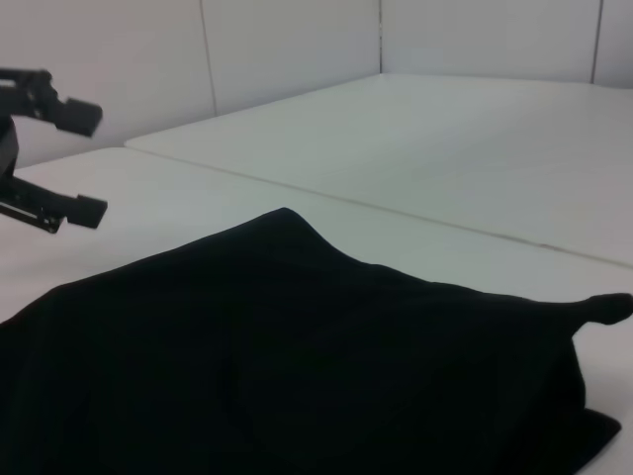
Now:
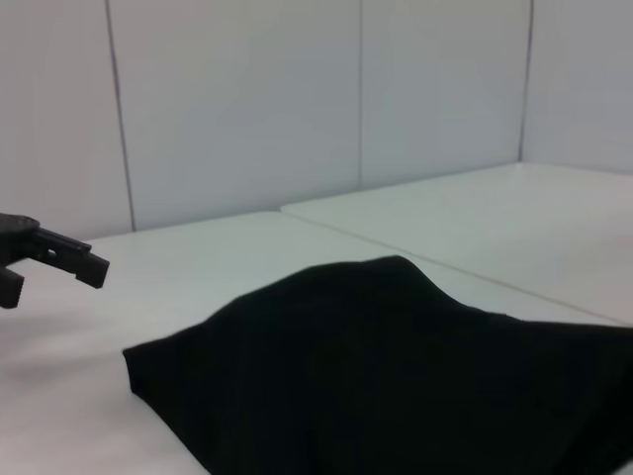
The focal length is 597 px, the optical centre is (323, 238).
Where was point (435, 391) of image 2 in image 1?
[282, 330]
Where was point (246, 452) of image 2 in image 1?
[50, 441]
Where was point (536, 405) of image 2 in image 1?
[387, 330]
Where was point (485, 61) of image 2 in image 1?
out of view
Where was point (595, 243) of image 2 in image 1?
[452, 150]
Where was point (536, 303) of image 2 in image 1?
[392, 218]
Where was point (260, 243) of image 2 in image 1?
[97, 185]
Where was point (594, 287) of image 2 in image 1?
[450, 195]
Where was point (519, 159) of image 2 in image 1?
[381, 71]
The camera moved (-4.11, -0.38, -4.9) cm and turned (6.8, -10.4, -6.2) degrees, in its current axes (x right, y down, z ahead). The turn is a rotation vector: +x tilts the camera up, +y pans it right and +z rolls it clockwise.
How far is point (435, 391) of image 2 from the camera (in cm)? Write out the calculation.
Match in image 1: (282, 330)
Lens distortion: small
With the camera's turn undone = (282, 330) rotated by (-6.8, 10.4, 6.2) degrees = (377, 405)
Shift in x = 377 - 435 = -58 px
Pixels from centre = 377 - 323 = 54 px
Depth = (focal length * move right - pixels from centre * move ahead) / shift = (597 * (-4.11) - 54 * (-4.9)) / (-58) = (-2453.67 - (-264.6)) / (-58) = -2189.07 / (-58) = 37.7 cm
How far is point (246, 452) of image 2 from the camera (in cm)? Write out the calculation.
Match in image 1: (50, 441)
Lens distortion: small
With the camera's turn undone = (50, 441) rotated by (-6.8, 10.4, 6.2) degrees = (140, 482)
Shift in x = 140 - 246 = -106 px
Pixels from centre = 140 - 323 = -183 px
Depth = (focal length * move right - pixels from centre * move ahead) / shift = (597 * (-4.11) - (-183) * (-4.9)) / (-106) = (-2453.67 - 896.7) / (-106) = -3350.37 / (-106) = 31.6 cm
